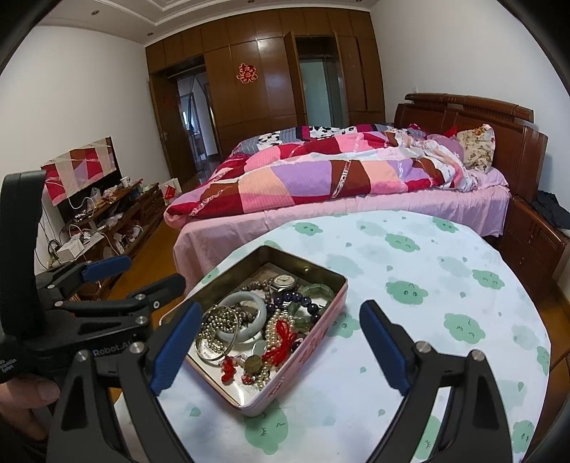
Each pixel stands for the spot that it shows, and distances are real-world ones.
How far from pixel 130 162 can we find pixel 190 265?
2074 mm

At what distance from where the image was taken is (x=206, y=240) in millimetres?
882

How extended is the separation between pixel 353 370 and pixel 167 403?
0.213 m

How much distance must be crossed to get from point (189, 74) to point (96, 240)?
355.4cm

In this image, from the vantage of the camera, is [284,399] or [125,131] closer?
[284,399]

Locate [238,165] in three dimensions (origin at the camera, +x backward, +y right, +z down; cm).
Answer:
(-130.2, -25.2, -49.2)

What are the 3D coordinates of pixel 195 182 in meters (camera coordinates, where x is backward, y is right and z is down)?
(-3.450, -1.408, -1.042)

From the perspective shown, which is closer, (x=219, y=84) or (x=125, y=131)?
(x=125, y=131)

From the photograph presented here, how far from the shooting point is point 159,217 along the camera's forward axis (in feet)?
6.905

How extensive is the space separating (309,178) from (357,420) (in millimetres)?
850

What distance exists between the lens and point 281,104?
2.728 m

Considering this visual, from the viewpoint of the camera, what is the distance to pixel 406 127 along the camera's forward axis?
6.368 ft

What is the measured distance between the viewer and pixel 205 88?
3.251m

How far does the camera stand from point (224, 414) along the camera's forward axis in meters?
0.168

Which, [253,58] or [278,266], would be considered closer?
[278,266]

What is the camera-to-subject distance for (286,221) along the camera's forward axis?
33.85 inches

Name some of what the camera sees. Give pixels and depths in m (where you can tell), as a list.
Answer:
- wristwatch (283, 281): 0.308 m
- wooden nightstand (530, 234)
- pink tin box (320, 331): 0.224 m
- red knotted cord (278, 354)
- pale jade bangle (262, 313)

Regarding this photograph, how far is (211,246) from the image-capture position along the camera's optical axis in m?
0.892
